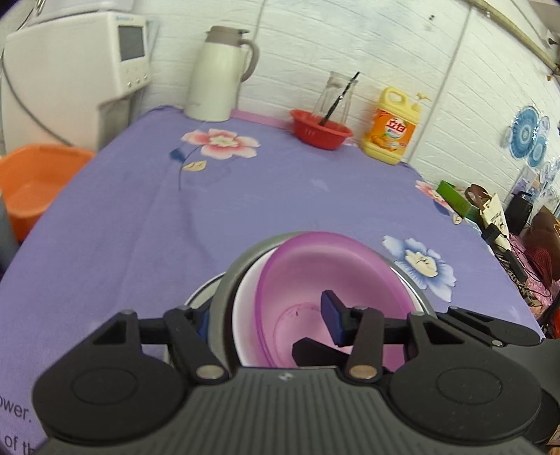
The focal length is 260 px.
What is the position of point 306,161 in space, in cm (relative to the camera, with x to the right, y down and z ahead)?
(3.9, -15.4, 55.3)

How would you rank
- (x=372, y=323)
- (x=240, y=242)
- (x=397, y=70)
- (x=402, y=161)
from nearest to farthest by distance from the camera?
(x=372, y=323)
(x=240, y=242)
(x=397, y=70)
(x=402, y=161)

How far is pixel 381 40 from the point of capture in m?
0.62

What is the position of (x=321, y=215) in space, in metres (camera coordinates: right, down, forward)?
(0.049, -0.027, 0.394)

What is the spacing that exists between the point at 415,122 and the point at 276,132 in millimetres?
442

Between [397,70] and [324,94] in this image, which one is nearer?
[324,94]

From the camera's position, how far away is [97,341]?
0.07 meters

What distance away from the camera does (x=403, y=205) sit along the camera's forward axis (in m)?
0.54

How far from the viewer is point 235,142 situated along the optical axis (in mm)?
524

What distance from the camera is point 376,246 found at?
372 mm

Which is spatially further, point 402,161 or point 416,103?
point 402,161

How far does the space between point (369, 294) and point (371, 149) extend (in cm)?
70.6

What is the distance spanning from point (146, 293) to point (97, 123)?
20.70 inches

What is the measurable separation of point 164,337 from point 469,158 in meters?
1.27

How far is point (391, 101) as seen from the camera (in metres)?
0.69

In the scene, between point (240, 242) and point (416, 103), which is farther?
point (416, 103)

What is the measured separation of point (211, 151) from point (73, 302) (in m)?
0.37

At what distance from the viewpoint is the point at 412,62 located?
673 mm

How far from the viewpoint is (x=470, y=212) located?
2.812 ft

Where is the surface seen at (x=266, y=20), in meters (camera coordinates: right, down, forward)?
(-0.064, -0.607, 0.559)

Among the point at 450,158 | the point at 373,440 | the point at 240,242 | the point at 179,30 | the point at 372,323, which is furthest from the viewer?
the point at 450,158

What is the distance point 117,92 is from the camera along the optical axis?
0.43 metres

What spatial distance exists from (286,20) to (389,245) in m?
0.67
